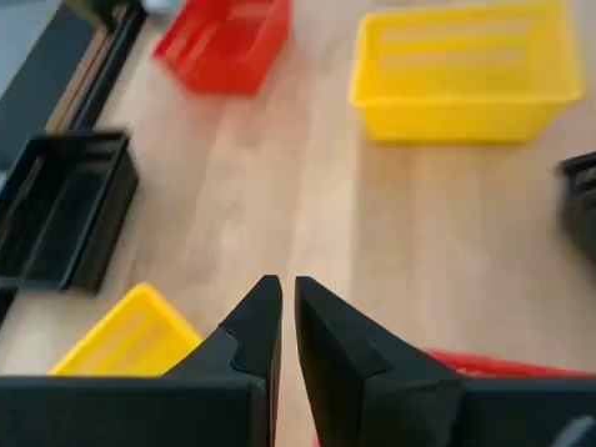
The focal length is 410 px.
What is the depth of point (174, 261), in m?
0.350
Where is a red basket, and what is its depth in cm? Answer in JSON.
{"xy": [219, 45], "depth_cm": 48.5}
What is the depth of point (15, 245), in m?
0.371
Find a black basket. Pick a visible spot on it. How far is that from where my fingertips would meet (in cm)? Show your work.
Where the fingertips would meet: at (286, 299), depth ~ 11.0 cm
Black basket: at (44, 242), depth ~ 38.8 cm
Forward = object depth - fingertip depth = 38.8 - 11.0 = 27.8 cm
Right of the fingertips ~ -20.7 cm
Down from the fingertips ~ -0.6 cm
Distance = sqrt(forward**2 + right**2 + down**2) = sqrt(27.8**2 + (-20.7)**2 + (-0.6)**2) = 34.7 cm
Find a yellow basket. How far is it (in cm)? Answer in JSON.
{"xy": [466, 75], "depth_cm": 36.4}
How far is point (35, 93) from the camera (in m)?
2.108
